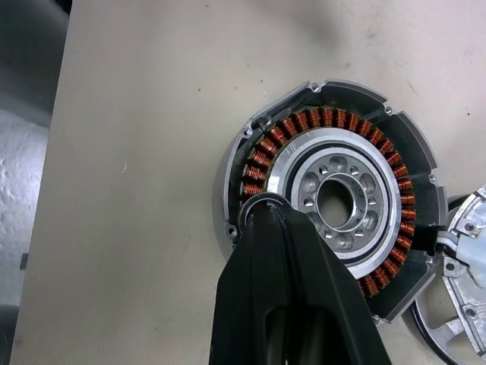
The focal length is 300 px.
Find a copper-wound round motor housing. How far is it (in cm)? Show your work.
Position in the image: (331, 137)
Edges: (229, 146), (435, 226)
Size in pixels = √((435 − 229)² + (226 − 146)²) = 221 px
Actual size ≈ 9.3 cm
Distance from the camera = focal length × actual size ÷ size in pixels = 300 × 9.3 ÷ 221 = 12.6 cm
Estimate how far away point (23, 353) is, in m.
0.10
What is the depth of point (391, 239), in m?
0.12
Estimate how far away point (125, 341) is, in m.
0.11
